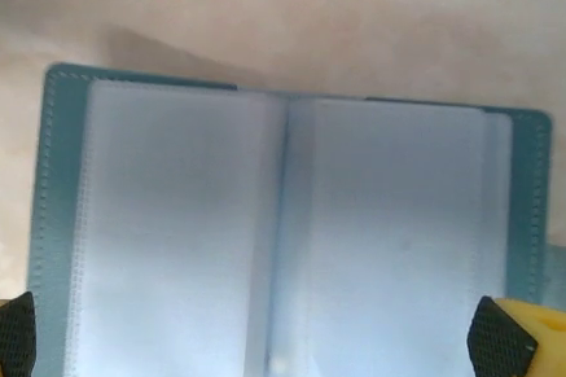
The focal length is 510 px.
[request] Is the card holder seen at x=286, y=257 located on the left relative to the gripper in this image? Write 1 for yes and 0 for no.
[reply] 0
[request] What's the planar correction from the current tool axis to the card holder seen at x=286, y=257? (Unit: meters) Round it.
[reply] right: 0.01 / down: 0.03
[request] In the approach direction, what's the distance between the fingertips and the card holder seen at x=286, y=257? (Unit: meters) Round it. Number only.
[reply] 0.06
